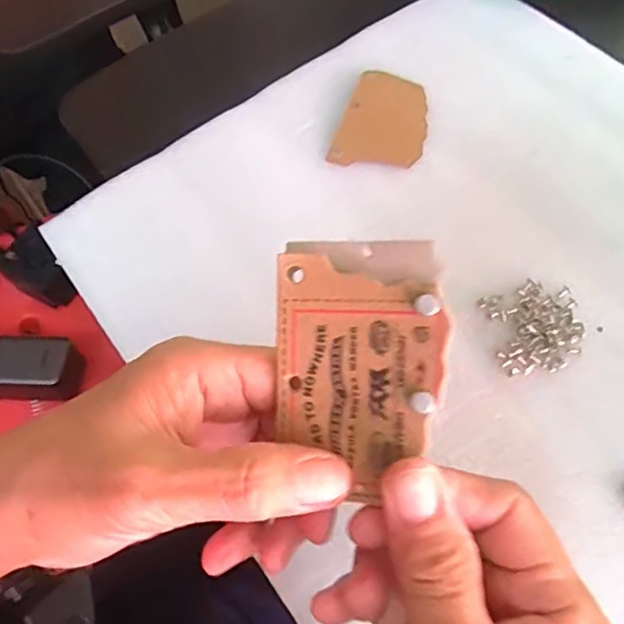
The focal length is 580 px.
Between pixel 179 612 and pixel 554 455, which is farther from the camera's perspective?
pixel 179 612

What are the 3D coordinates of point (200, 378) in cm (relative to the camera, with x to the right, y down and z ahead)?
(-3.6, 2.2, 18.9)

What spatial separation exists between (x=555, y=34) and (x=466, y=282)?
223mm

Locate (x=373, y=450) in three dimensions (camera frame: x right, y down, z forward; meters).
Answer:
(0.019, 0.044, 0.185)

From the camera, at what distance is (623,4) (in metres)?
0.450

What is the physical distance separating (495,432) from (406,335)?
0.410 ft

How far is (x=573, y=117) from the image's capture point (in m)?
0.379

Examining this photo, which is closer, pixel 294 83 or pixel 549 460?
pixel 549 460

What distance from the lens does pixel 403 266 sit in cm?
18.8

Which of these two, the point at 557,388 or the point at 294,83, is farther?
the point at 294,83

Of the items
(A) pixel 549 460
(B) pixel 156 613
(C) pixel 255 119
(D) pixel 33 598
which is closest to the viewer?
(D) pixel 33 598

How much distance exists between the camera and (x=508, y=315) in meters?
0.311

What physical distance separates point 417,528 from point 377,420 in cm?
3.4

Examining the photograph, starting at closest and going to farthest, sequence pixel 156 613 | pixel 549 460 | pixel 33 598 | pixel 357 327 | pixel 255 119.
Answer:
pixel 357 327 < pixel 33 598 < pixel 549 460 < pixel 156 613 < pixel 255 119

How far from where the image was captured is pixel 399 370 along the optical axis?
184mm

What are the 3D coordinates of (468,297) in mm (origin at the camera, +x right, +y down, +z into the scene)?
(86, -8, 318)

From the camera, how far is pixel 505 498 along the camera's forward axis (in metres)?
0.184

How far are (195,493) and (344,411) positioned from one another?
0.172 feet

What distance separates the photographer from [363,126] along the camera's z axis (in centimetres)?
37.1

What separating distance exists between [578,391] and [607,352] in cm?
2.7

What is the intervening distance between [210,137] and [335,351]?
23.4 centimetres

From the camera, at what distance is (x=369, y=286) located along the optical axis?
189mm

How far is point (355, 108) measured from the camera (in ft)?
1.233
